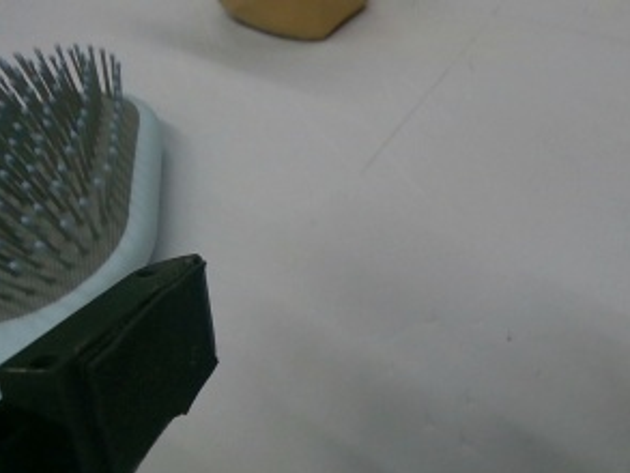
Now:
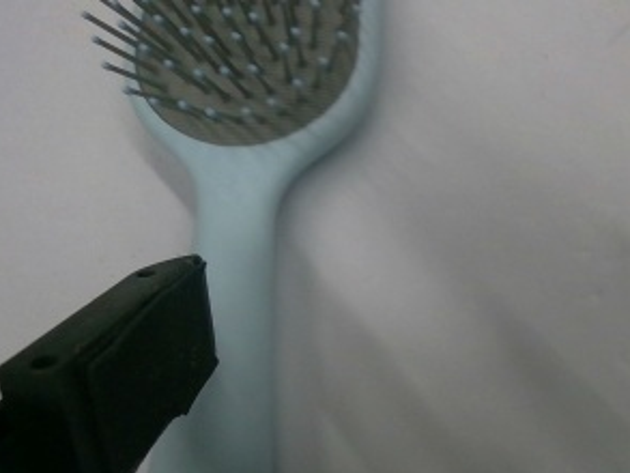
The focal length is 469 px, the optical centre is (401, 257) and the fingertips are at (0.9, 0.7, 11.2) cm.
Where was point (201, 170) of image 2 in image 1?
out of view
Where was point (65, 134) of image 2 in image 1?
out of view
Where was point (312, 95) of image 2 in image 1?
[80, 261]
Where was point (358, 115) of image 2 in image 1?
[128, 267]
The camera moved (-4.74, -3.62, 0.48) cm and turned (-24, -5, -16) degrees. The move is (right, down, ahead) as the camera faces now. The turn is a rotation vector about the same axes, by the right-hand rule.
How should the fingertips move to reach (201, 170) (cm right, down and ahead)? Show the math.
Match in image 1: out of view, so can't triangulate
Estimated depth ~ 12.0 cm
Right of the camera = (x - centre x) * depth / focal length = (201 - 401) * 12.0 / 469 = -5.1 cm
Down from the camera = (y - centre y) * depth / focal length = (170 - 257) * 12.0 / 469 = -2.2 cm
Offset = (right, down, depth) - fingertips = (-5.1, -2.2, 12.0) - (0.9, 0.7, 11.2) = (-6.0, -2.9, 0.8) cm
Would closing now pinch that exact spot? no
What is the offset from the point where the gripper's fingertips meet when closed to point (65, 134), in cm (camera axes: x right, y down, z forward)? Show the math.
Match in image 1: out of view, so can't triangulate
Estimated depth ~ 14.3 cm
Right of the camera = (x - centre x) * depth / focal length = (65 - 401) * 14.3 / 469 = -10.2 cm
Down from the camera = (y - centre y) * depth / focal length = (134 - 257) * 14.3 / 469 = -3.8 cm
Offset = (right, down, depth) - fingertips = (-10.2, -3.8, 14.3) - (0.9, 0.7, 11.2) = (-11.1, -4.5, 3.1) cm
Would closing now pinch that exact spot? no
